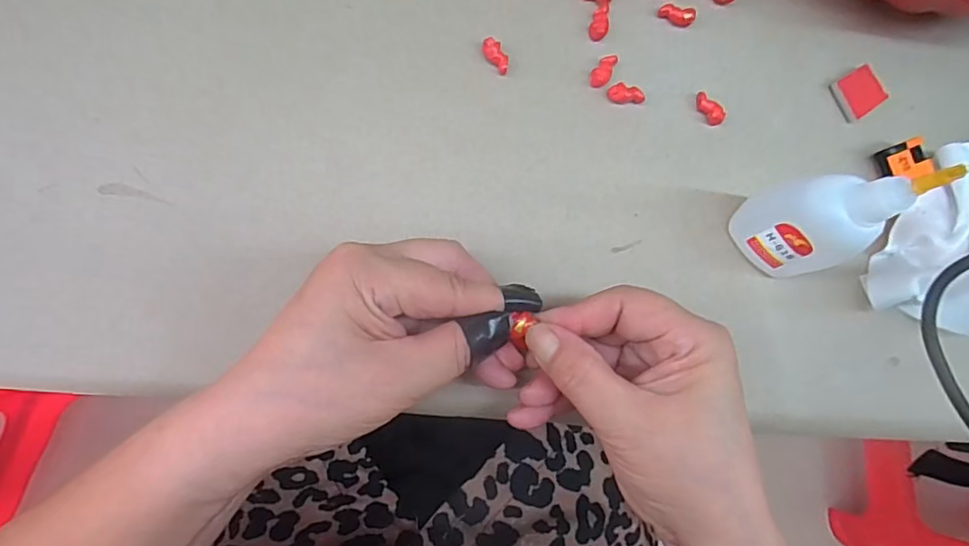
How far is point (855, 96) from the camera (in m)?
0.30
